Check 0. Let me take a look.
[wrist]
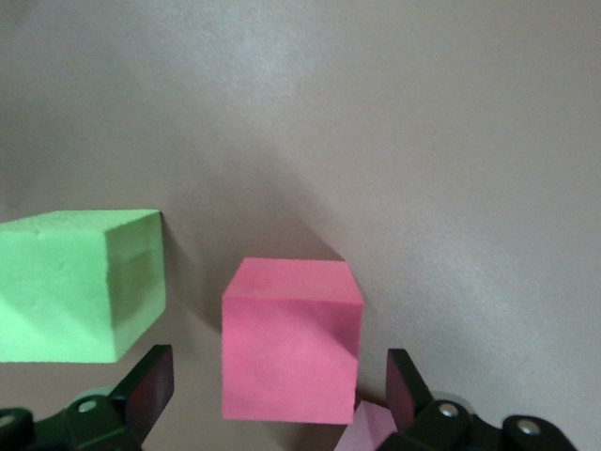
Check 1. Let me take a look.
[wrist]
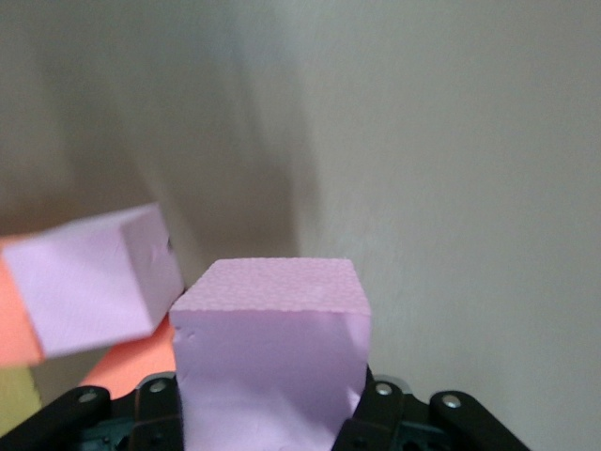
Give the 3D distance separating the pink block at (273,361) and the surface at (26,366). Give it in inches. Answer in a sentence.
The Euclidean distance from the pink block at (273,361) to the surface at (26,366) measures 9.5 inches.
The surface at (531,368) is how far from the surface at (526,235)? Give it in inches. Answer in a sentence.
Measured point to point, the surface at (526,235) and the surface at (531,368) are 4.2 inches apart.
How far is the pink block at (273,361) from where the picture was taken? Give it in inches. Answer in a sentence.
Looking through the camera, the pink block at (273,361) is about 4.3 inches away.
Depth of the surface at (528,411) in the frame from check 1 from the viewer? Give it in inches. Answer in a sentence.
The surface at (528,411) in the frame from check 1 sits 11.3 inches from the camera.
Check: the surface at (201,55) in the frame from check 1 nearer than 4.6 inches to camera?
No
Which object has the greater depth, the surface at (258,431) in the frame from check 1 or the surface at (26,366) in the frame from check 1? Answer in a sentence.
Between the surface at (258,431) in the frame from check 1 and the surface at (26,366) in the frame from check 1, the more distant from the lens is the surface at (26,366) in the frame from check 1.
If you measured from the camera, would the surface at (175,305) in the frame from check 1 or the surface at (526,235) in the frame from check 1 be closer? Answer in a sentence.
Between the surface at (175,305) in the frame from check 1 and the surface at (526,235) in the frame from check 1, the lens is nearest to the surface at (175,305) in the frame from check 1.
